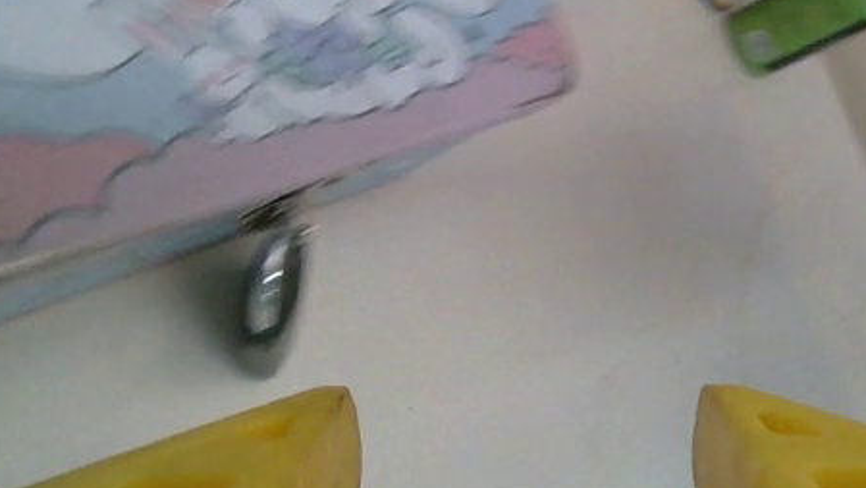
What 3D move, in the hand's own frame, puts the fingertips on the tin at (188, 8)? A rough figure will do. Write numbers in words.
six centimetres left, then three centimetres up, then six centimetres forward
